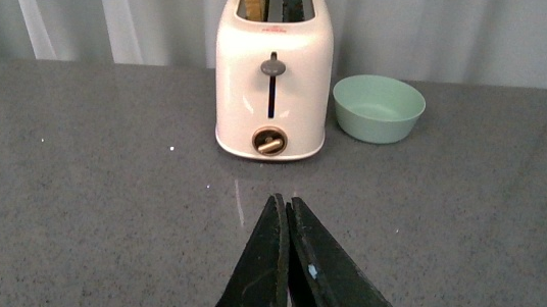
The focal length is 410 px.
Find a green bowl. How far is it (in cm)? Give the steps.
Pixel: (379, 108)
Edge pixels: (336, 106), (421, 113)
Size in the image = sqrt((421 - 336)**2 + (113 - 106)**2) = 85 px
True size ~ 11.3 cm
Depth = focal length * true size / size in the image = 410 * 11.3 / 85 = 54.5 cm
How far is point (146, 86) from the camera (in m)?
0.67
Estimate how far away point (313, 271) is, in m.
0.07
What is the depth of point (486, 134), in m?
0.56
